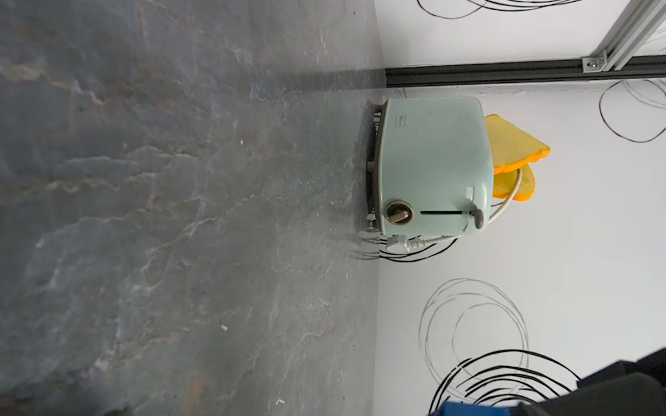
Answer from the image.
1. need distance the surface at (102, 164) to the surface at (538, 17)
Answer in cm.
~75.8cm
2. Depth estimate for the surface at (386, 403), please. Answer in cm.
~76.4cm
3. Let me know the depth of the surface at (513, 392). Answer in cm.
~73.1cm
